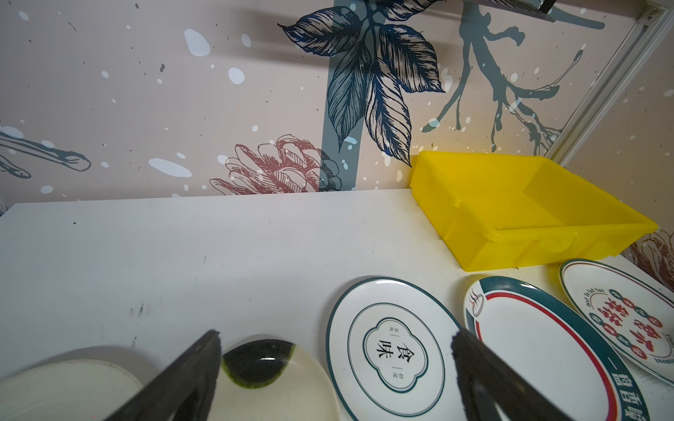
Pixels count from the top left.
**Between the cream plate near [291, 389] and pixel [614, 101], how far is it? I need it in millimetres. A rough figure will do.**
852

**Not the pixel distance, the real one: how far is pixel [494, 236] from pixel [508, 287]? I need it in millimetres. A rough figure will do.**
86

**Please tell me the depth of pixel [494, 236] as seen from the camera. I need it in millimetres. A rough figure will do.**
357

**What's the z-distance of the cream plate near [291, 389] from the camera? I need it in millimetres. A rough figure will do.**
249

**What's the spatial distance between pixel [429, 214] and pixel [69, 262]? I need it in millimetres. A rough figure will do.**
583

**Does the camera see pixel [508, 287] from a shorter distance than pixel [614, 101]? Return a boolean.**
True

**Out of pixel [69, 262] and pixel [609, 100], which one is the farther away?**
pixel [609, 100]

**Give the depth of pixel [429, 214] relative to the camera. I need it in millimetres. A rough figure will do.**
493

